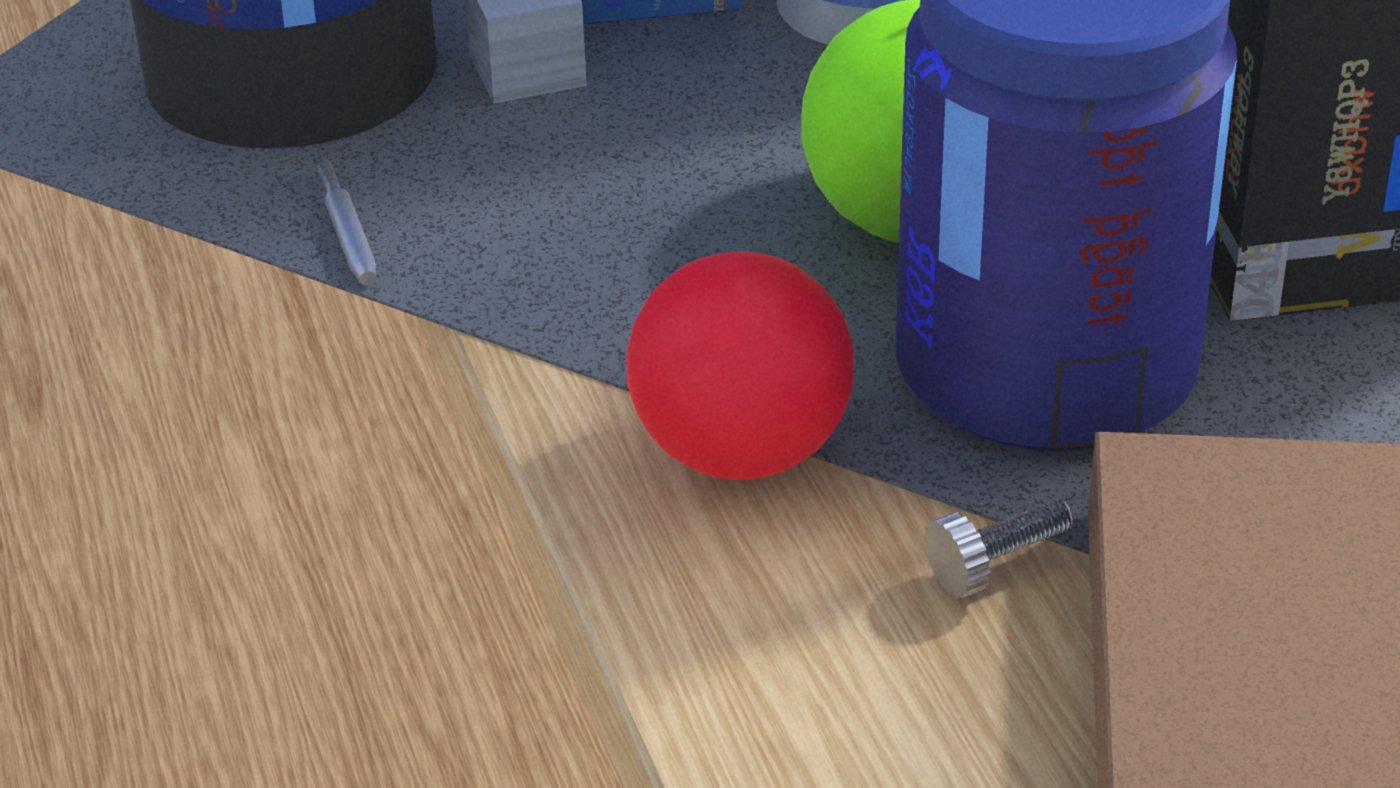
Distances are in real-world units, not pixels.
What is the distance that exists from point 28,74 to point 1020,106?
0.348 meters

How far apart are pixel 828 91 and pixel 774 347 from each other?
10.9cm

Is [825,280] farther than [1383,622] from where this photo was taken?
Yes

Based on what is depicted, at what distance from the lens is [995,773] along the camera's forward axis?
1.941ft

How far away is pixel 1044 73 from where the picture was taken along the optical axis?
0.605 metres

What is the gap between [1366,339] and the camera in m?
0.708

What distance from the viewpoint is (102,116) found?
804 millimetres

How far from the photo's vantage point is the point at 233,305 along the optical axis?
230.6 cm

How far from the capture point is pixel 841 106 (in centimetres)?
71.2

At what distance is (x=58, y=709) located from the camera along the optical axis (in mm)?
1933

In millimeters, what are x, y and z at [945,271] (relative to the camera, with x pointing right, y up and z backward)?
(59, 29, -650)

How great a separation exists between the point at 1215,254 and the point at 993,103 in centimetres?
12.9

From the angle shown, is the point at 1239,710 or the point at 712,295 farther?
the point at 712,295

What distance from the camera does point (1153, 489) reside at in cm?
62.2

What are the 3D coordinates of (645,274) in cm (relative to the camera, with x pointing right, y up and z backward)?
(-1.5, 3.2, -73.6)

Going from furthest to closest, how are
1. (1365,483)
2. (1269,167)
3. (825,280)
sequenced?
(825,280) → (1269,167) → (1365,483)

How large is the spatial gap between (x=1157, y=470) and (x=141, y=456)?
162.0 centimetres
